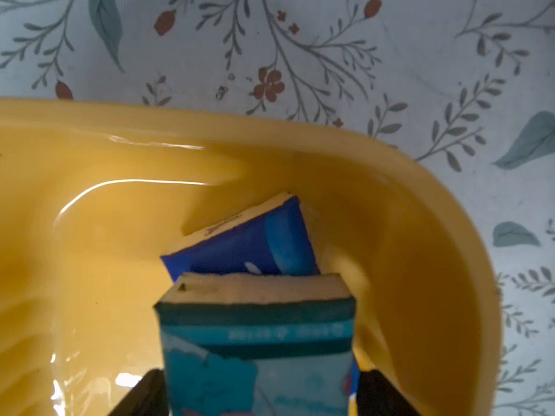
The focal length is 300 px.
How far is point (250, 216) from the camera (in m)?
0.107
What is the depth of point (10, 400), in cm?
11.6
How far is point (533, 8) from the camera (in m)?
0.122
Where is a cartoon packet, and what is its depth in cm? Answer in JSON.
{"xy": [258, 336], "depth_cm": 7.1}
